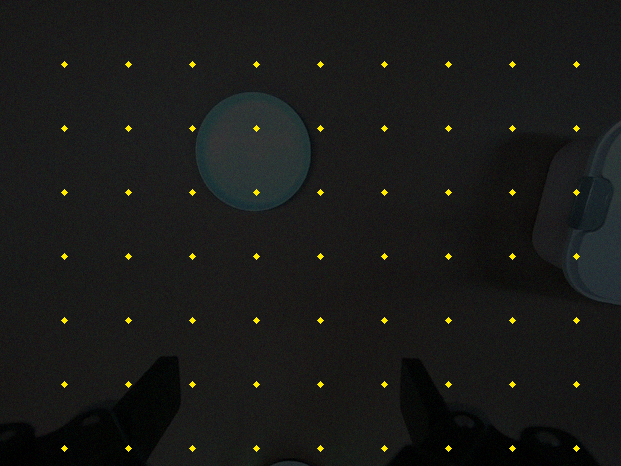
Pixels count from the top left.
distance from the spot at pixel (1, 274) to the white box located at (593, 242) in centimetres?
93.1 centimetres

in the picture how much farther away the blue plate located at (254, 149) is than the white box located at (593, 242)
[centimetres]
14.3 centimetres

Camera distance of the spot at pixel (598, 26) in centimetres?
55.3 centimetres

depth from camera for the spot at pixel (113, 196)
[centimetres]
63.4 centimetres

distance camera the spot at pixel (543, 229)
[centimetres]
56.4 centimetres

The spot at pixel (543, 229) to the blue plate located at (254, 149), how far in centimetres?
46.2 centimetres

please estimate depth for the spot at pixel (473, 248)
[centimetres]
62.1 centimetres

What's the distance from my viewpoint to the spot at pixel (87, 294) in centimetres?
66.8 centimetres

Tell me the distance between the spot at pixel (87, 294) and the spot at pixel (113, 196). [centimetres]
18.7 centimetres

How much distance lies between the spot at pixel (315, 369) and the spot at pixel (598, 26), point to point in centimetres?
69.8 centimetres

